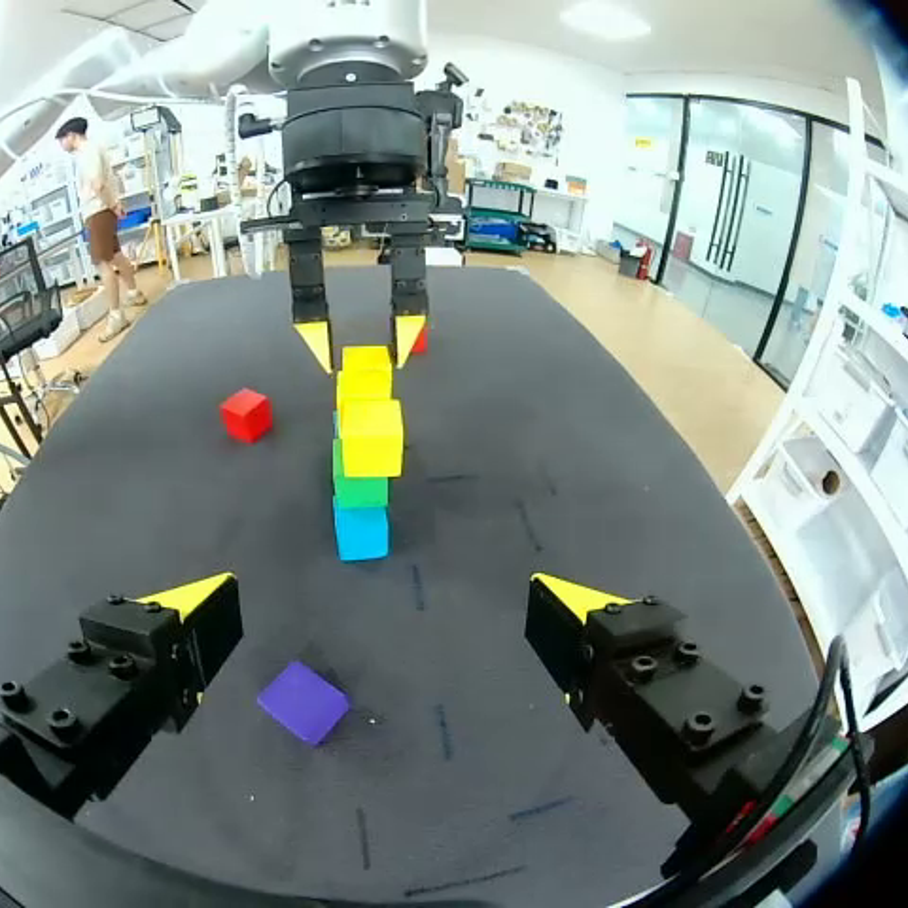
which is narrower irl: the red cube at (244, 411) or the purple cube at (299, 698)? purple cube
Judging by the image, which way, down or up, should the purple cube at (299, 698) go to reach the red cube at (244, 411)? up
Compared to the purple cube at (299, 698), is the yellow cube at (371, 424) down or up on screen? up
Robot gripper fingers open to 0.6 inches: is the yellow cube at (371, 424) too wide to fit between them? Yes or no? Yes.
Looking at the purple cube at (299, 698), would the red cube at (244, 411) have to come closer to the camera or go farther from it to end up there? closer
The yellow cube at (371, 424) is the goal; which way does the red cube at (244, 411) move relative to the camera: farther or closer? closer
